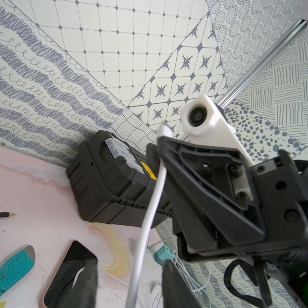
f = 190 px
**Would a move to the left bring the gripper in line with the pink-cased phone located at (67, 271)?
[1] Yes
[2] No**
[1]

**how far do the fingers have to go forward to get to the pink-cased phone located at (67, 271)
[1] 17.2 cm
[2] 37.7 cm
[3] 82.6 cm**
[1]

